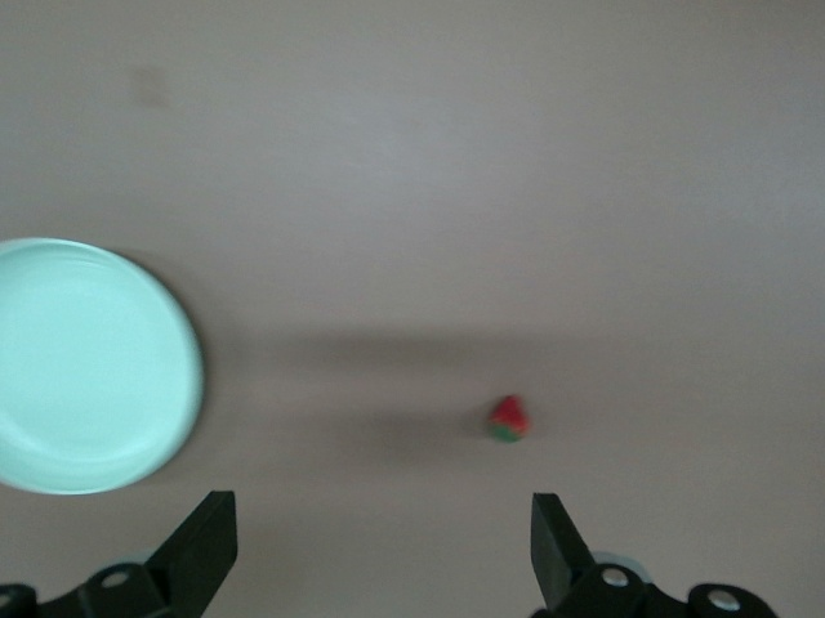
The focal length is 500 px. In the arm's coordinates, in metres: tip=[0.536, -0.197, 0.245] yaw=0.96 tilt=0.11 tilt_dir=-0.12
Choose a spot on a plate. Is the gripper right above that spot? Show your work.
Plate: at (77, 366)
Where the gripper would land: (388, 335)
Gap right in the picture ≈ -0.249 m
Gap up in the picture ≈ -0.017 m
Picture right, in the arm's axes = (cos(yaw), sin(yaw)) = (cos(0.96), sin(0.96)) = (0.574, 0.819)
Picture up, in the arm's axes = (-sin(yaw), cos(yaw)) = (-0.819, 0.574)
Move = gap right × picture right + gap up × picture up = -0.249 × (0.574, 0.819) + (-0.017) × (-0.819, 0.574) = (-0.129, -0.214) m
New position = tip + move = (0.536, -0.197) + (-0.129, -0.214) = (0.407, -0.411) m
Distance to move = √((-0.129)² + (-0.214)²) = 0.250 m
Lined up (within 0.02 m)? 0.250 ≥ 0.02, so no
